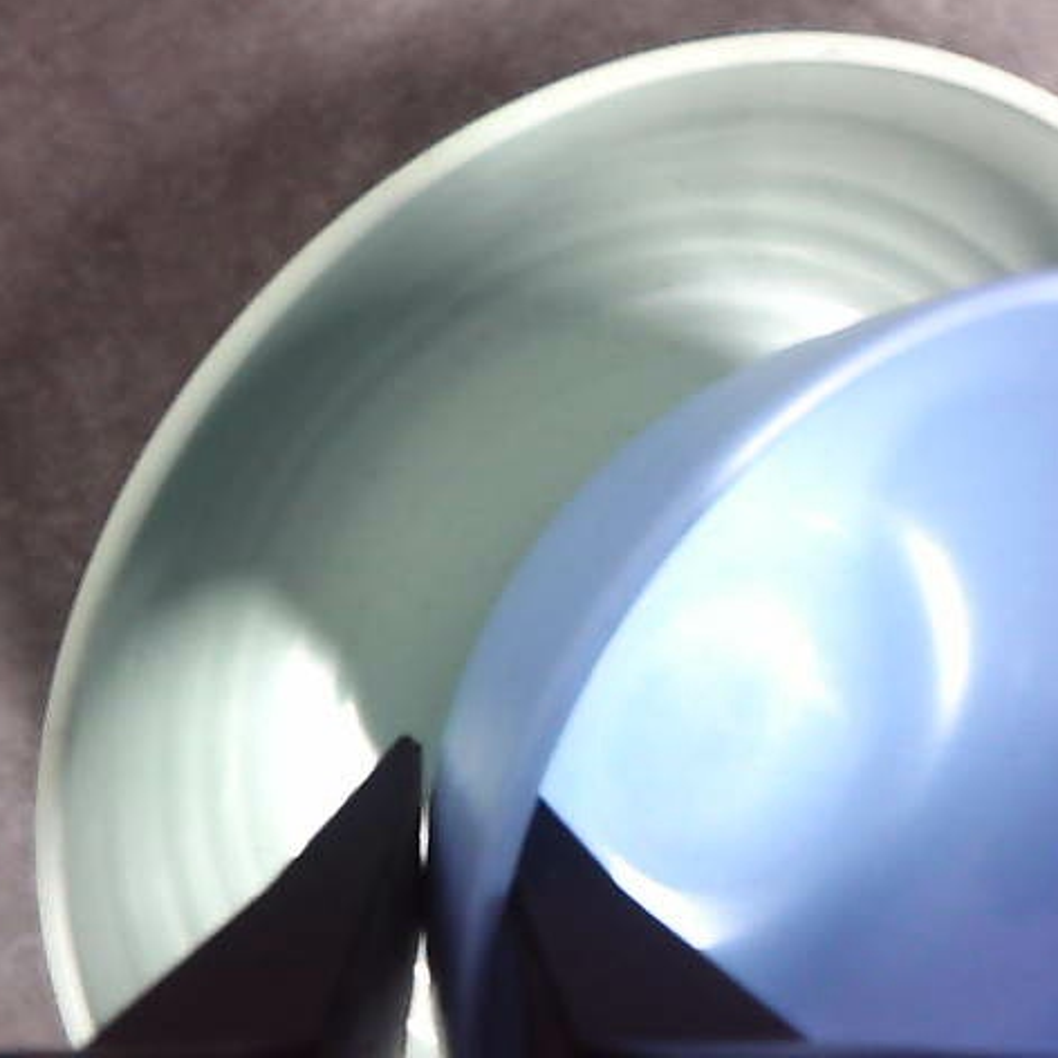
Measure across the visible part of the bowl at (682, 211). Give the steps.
Actual size ≈ 14.5 cm
Edge pixels: (42, 751), (979, 65)
Size in pixels = √((979 - 42)² + (751 - 65)²) = 1161 px
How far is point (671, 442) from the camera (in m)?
0.099
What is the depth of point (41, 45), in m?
0.125
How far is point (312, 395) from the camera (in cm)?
13.3
